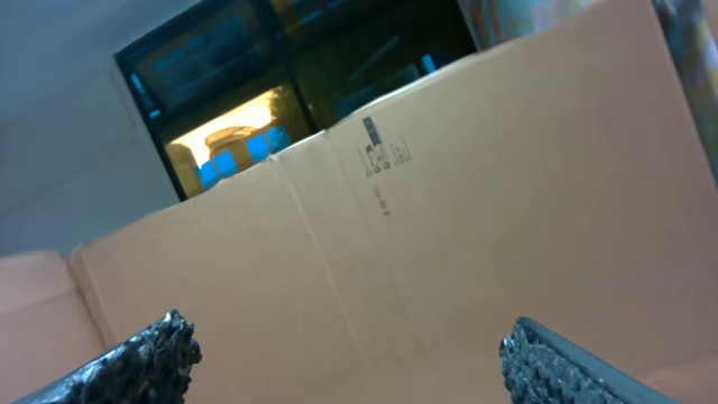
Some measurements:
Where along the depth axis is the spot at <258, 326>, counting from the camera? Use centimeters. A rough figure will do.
Around 94 centimeters.
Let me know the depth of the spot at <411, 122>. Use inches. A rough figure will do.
32 inches.
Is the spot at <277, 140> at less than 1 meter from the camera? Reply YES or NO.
NO
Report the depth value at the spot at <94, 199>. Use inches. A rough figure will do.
117 inches.
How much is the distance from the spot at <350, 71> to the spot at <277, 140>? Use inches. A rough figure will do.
Estimated: 30 inches.
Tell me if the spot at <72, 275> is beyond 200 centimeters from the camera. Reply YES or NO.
NO
